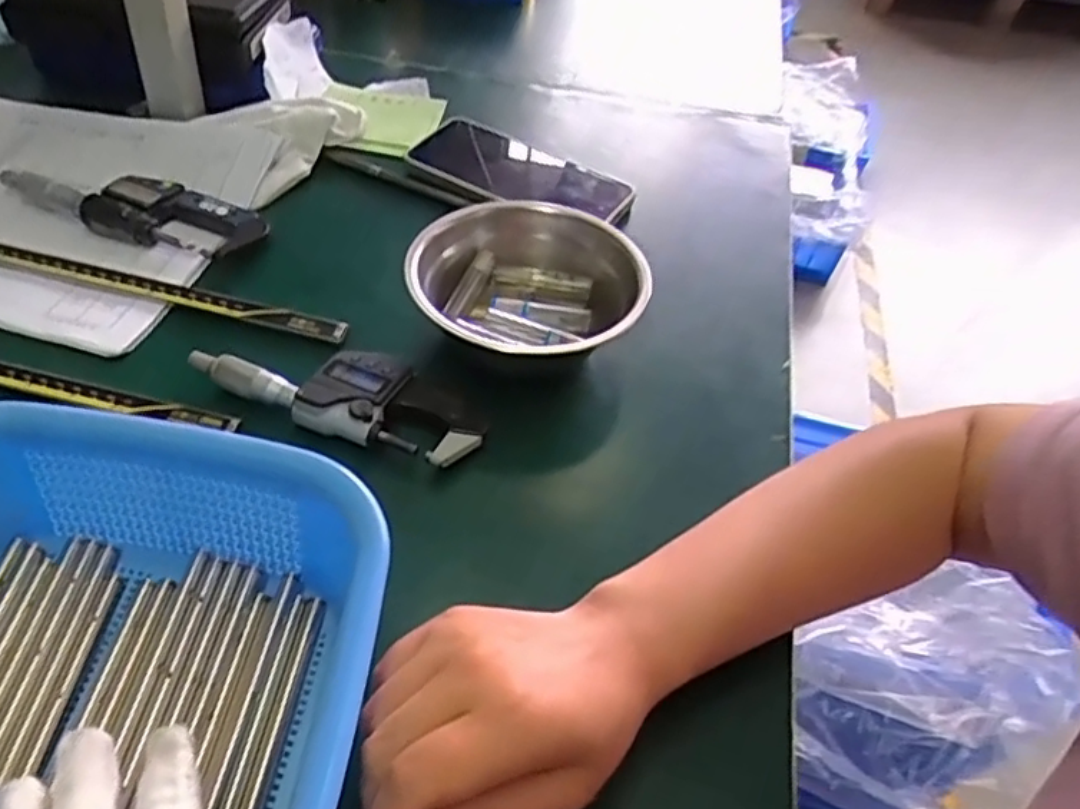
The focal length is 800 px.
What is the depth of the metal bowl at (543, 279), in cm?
45.4
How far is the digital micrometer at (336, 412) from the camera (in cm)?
41.2
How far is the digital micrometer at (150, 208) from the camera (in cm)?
51.1
